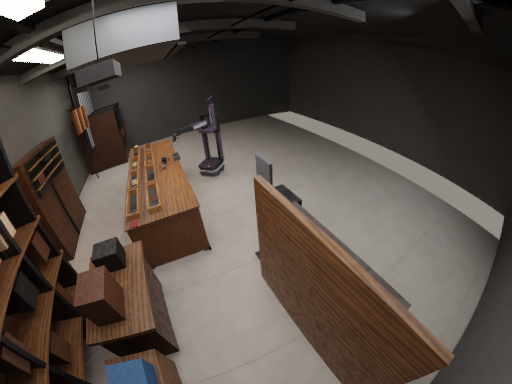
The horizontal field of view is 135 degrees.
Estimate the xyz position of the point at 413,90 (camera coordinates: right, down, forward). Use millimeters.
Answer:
(4134, -2664, 4240)

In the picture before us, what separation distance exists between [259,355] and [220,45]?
8.88 meters

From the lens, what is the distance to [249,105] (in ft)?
28.43

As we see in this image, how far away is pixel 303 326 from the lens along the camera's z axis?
1797 mm

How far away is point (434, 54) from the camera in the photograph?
10.630ft

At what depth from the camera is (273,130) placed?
7336mm

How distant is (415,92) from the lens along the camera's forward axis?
4211 mm

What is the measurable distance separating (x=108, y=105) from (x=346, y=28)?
8.00 m

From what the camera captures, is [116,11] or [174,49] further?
[174,49]

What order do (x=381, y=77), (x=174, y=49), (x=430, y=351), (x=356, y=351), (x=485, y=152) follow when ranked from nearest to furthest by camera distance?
(x=430, y=351) < (x=356, y=351) < (x=174, y=49) < (x=485, y=152) < (x=381, y=77)

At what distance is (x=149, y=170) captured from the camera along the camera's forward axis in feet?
11.49

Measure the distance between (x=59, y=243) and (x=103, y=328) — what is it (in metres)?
2.41

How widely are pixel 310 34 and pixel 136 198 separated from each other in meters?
7.67

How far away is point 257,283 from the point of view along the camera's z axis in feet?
8.29

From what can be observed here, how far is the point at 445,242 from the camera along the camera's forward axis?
2.60 m

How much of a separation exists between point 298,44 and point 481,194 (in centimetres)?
826.4

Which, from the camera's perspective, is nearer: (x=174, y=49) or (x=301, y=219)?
(x=301, y=219)

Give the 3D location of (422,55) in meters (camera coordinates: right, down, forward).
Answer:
(4.155, -3.407, 3.547)

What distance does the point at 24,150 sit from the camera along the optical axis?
2.29 metres

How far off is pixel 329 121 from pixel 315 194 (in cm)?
483.6

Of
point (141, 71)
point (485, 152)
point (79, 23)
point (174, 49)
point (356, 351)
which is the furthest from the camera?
point (141, 71)

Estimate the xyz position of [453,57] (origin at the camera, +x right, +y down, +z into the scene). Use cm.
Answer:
(454.5, -309.5, 282.8)
